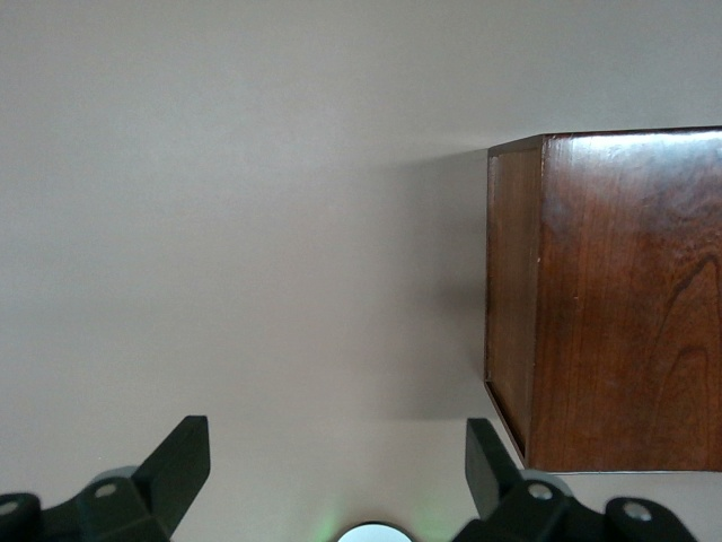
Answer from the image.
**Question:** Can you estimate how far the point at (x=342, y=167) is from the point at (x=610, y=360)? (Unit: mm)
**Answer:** 401 millimeters

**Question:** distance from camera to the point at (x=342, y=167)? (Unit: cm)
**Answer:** 60.5 centimeters

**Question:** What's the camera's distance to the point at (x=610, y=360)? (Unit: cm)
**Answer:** 42.6 centimeters

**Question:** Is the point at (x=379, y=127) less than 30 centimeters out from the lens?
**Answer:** nope

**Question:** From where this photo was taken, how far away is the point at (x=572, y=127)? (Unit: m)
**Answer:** 0.581 meters

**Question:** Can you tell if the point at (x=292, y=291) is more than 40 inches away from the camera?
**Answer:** nope

